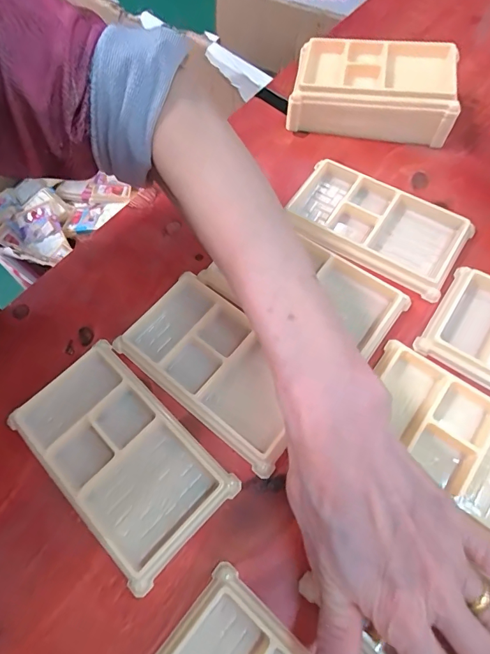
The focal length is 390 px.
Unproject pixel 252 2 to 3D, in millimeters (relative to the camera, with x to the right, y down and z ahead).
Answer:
(21, -1012, 1234)

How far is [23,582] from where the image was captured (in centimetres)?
21.4

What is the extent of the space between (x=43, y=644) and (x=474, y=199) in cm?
42.9

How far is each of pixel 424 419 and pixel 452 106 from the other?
0.848ft

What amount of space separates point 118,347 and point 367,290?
0.603 feet

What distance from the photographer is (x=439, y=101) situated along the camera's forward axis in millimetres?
329

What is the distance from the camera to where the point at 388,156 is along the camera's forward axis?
35.6 cm

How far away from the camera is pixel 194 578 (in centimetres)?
21.8

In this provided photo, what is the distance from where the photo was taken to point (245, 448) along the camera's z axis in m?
0.238

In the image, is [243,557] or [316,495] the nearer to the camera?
[316,495]

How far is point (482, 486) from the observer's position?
0.241m

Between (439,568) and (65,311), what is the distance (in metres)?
0.277

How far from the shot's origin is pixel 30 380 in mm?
268

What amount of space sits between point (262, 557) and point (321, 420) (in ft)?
0.333

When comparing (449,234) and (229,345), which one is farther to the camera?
(449,234)

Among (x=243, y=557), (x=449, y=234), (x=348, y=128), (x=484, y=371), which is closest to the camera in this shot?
(x=243, y=557)

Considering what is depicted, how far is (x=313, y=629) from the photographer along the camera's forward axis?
0.675 feet

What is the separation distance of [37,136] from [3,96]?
2.3cm

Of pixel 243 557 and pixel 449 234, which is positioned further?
pixel 449 234

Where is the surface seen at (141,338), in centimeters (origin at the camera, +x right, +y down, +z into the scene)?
(-7.2, 0.8, 26.8)

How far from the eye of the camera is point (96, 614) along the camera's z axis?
20.9cm

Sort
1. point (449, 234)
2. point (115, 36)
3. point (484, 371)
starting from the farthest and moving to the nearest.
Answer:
point (449, 234)
point (484, 371)
point (115, 36)

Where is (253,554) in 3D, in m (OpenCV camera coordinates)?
(0.004, 0.129, 0.223)
